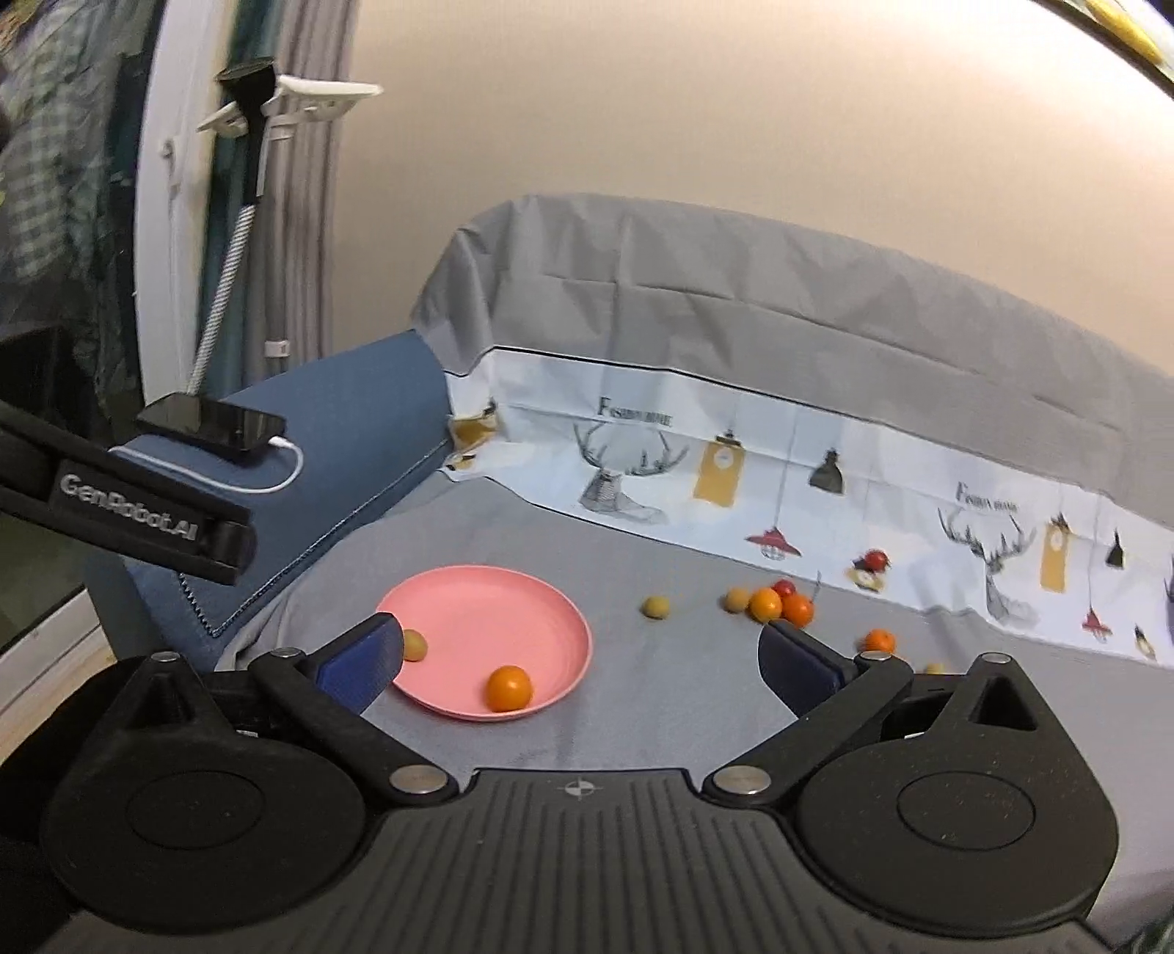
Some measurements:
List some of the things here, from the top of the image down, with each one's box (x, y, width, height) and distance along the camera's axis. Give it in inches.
gray curtain: [242, 0, 116, 385]; 38.5 in
blue cushion: [125, 331, 325, 339]; 24.2 in
black smartphone: [136, 393, 150, 70]; 17.1 in
red fruit: [861, 549, 30, 24]; 26.7 in
pink plate: [378, 565, 214, 156]; 20.3 in
orange fruit: [748, 588, 34, 36]; 22.6 in
orange fruit: [781, 592, 33, 37]; 22.3 in
orange fruit: [862, 628, 34, 26]; 20.8 in
orange fruit: [485, 666, 48, 46]; 16.4 in

